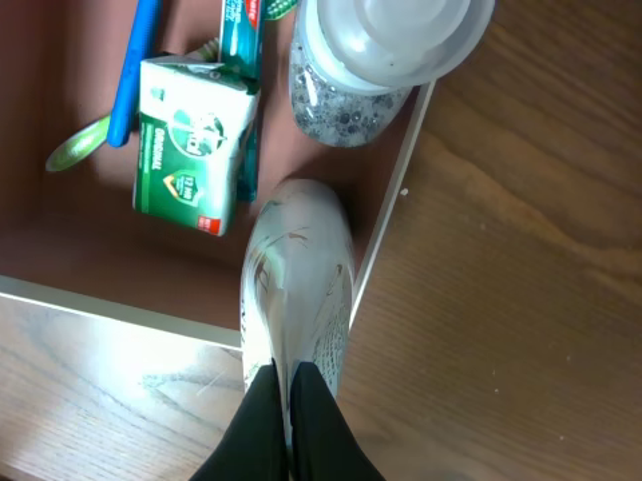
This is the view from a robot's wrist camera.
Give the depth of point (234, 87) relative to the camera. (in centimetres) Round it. 20 cm
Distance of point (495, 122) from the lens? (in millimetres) 258 mm
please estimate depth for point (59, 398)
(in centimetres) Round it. 31 cm
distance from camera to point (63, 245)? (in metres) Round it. 0.24 m
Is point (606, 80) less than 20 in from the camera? Yes
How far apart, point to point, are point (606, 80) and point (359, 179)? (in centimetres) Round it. 15 cm
